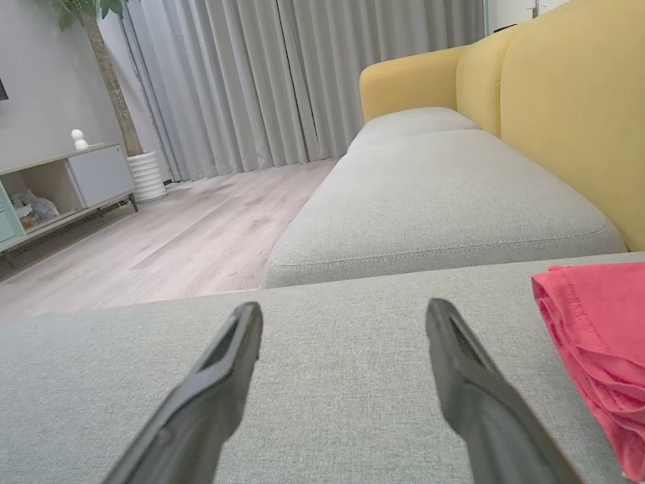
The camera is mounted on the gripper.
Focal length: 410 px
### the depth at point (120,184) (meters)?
2.918 meters

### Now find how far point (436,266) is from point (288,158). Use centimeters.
336.3 centimeters

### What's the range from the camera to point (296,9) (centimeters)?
341.4 centimeters

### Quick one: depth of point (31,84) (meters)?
2.748 meters

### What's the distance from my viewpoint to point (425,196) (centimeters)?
72.9 centimeters

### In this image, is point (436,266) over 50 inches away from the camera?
no

